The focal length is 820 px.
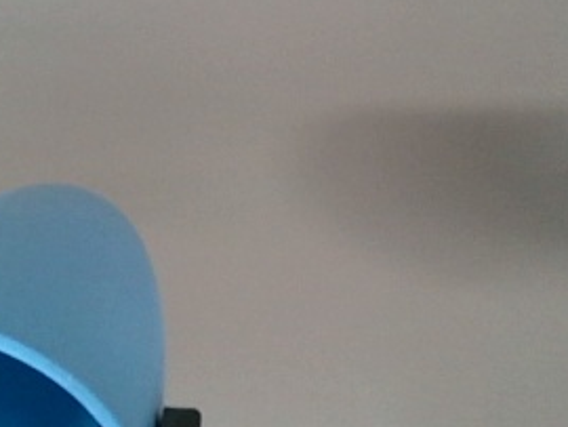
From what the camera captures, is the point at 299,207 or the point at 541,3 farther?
the point at 299,207

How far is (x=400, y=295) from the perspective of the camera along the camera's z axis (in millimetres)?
426

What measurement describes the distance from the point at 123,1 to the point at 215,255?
144 mm

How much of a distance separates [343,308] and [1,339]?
328mm

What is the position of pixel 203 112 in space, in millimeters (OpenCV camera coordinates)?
(-41, -51, 408)

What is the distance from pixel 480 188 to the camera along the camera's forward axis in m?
0.39

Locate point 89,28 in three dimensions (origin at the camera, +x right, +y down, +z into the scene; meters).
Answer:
(-0.099, -0.095, 0.403)

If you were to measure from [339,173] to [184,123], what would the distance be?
0.08 m

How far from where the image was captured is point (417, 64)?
0.37m

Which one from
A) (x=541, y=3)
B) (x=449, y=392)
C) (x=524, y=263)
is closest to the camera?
(x=541, y=3)

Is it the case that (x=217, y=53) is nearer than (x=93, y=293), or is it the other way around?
(x=93, y=293)

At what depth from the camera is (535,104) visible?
1.197 feet

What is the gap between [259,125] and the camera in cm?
40.3

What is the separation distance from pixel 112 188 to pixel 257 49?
0.12m

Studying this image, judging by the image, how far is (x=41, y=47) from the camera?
0.41 meters

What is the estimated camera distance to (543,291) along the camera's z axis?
404mm

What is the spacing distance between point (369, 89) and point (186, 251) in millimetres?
140

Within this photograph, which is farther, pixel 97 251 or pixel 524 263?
pixel 524 263

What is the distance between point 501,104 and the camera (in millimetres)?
369

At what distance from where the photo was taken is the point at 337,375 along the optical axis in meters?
0.46

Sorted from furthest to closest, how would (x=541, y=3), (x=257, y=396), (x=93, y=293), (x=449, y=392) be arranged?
(x=257, y=396)
(x=449, y=392)
(x=541, y=3)
(x=93, y=293)

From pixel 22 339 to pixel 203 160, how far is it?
11.92 inches

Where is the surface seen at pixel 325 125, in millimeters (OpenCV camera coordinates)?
(19, -43, 394)
